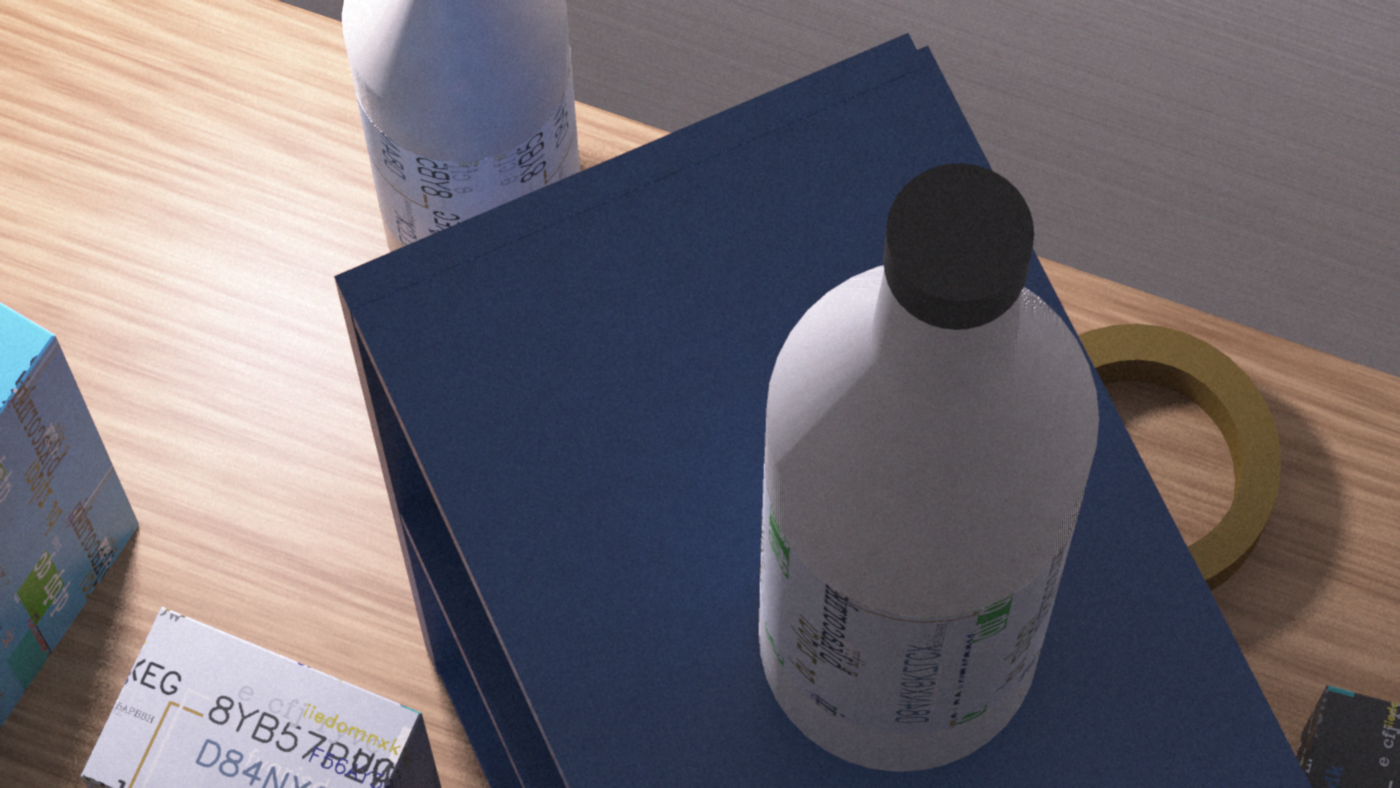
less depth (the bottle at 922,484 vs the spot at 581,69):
The bottle at 922,484.
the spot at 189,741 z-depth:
136 centimeters.
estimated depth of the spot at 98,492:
148 centimeters.
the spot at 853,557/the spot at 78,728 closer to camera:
The spot at 853,557.
